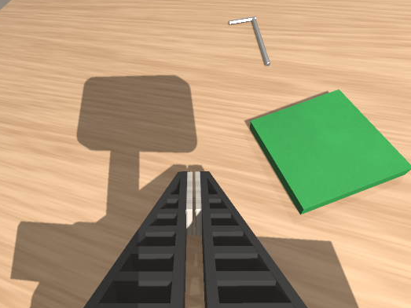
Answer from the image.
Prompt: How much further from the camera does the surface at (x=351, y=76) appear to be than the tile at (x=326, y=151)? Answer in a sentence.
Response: Measured from the camera, the surface at (x=351, y=76) sits behind the tile at (x=326, y=151) by 1.2 in.

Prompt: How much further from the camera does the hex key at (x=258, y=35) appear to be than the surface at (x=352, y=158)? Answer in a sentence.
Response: Measured from the camera, the hex key at (x=258, y=35) sits behind the surface at (x=352, y=158) by 2.3 in.

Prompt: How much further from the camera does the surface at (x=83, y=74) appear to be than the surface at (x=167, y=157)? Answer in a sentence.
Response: Measured from the camera, the surface at (x=83, y=74) sits behind the surface at (x=167, y=157) by 1.7 in.

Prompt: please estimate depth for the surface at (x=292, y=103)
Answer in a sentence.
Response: Measured from the camera, the surface at (x=292, y=103) is 5.9 in away.

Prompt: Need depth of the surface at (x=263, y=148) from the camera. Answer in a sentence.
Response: As far as I can tell, the surface at (x=263, y=148) is 5.2 in from the camera.

